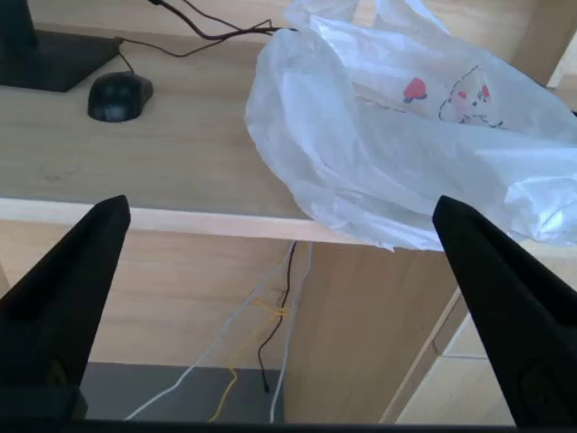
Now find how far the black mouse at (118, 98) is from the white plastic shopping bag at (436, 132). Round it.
29 cm
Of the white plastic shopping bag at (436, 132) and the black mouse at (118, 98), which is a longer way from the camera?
the black mouse
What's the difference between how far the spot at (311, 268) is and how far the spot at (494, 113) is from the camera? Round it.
46 cm
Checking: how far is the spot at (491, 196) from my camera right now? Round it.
18 cm
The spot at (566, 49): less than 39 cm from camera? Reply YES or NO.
NO
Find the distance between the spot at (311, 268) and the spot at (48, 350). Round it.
75 cm
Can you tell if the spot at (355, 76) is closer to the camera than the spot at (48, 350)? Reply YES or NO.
NO
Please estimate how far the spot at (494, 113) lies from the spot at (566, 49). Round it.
37 cm
